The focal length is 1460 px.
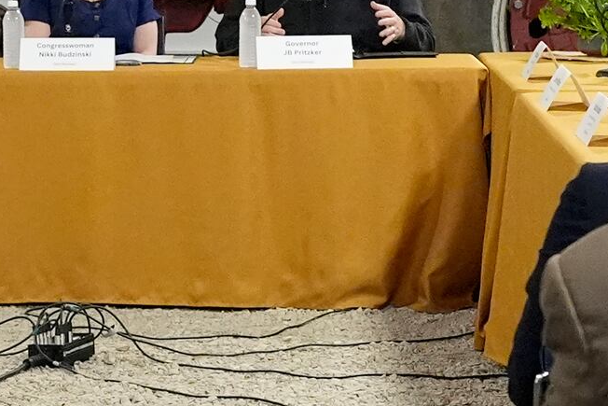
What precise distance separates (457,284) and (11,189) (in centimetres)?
120

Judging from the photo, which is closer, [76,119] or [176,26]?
[76,119]

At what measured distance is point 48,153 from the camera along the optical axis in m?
3.75

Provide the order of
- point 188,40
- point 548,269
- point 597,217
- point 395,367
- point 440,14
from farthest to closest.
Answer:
point 188,40 → point 440,14 → point 395,367 → point 597,217 → point 548,269

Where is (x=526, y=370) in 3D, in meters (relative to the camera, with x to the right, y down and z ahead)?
(0.30, 0.23, 1.96)

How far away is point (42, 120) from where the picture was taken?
12.2 ft

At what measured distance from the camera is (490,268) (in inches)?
140

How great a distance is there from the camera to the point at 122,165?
3765 millimetres

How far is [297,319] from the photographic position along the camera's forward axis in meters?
3.79

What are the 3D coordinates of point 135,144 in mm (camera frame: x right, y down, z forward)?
(-431, -150, 3742)

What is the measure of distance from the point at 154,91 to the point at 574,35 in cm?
155

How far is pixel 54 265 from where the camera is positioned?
3852 mm

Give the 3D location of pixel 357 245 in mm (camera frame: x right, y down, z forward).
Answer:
(141, 110, 3821)

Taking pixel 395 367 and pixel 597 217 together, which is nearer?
pixel 597 217

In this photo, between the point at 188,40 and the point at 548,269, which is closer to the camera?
the point at 548,269

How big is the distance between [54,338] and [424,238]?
1.02m

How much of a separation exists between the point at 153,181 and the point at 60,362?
578 millimetres

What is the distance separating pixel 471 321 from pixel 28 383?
3.83ft

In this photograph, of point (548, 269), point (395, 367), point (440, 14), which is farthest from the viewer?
point (440, 14)

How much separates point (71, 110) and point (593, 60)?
1374 millimetres

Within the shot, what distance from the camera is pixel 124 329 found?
3.70 meters

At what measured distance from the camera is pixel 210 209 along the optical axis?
379 cm

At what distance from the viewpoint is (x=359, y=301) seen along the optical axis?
3.86 meters
